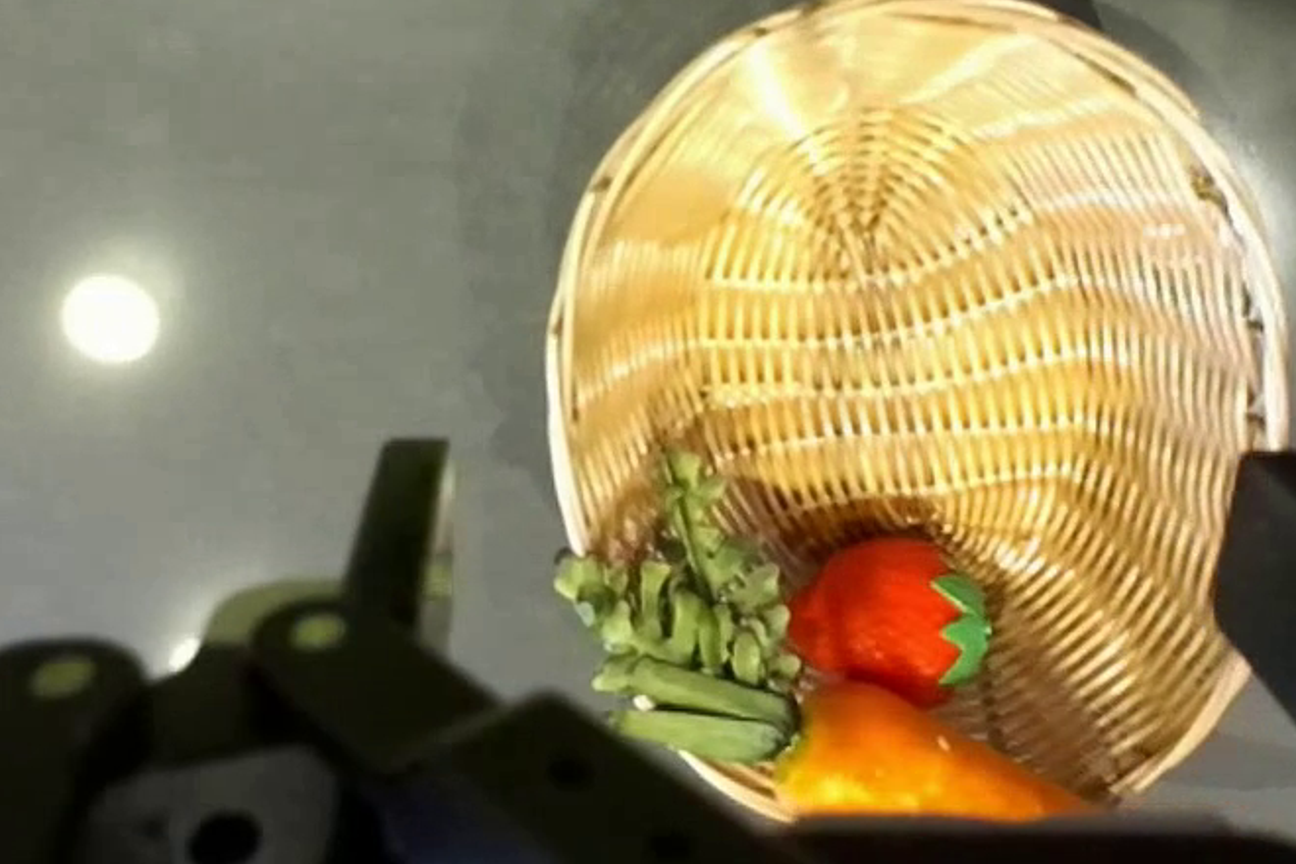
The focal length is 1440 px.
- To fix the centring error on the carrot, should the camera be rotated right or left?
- right
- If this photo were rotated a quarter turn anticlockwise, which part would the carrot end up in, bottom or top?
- top
